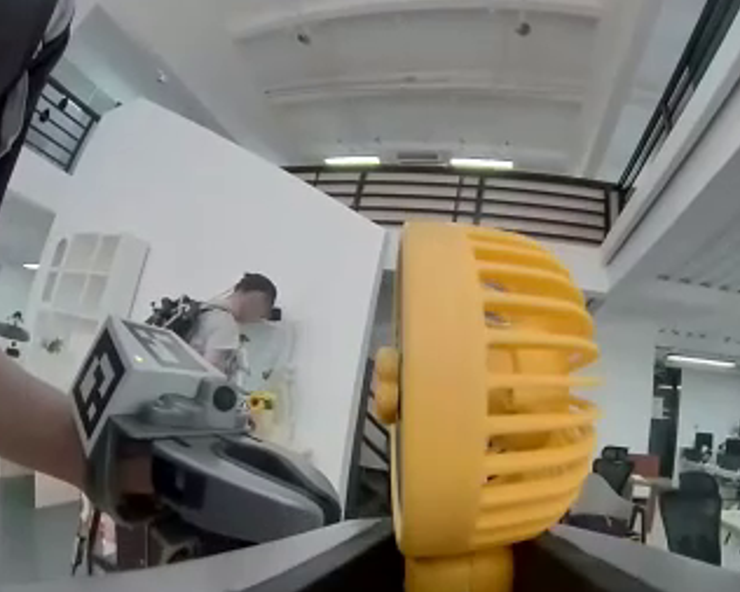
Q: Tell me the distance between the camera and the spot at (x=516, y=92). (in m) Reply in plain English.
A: Approximately 5.04 meters.
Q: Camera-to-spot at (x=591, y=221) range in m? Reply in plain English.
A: Close to 3.28 meters.
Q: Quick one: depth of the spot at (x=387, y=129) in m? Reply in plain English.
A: Depth: 6.87 meters.
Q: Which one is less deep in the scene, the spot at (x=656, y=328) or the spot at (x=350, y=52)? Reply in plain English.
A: The spot at (x=656, y=328) is nearer the lens.
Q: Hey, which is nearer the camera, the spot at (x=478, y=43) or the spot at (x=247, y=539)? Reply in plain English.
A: Going with the spot at (x=247, y=539).
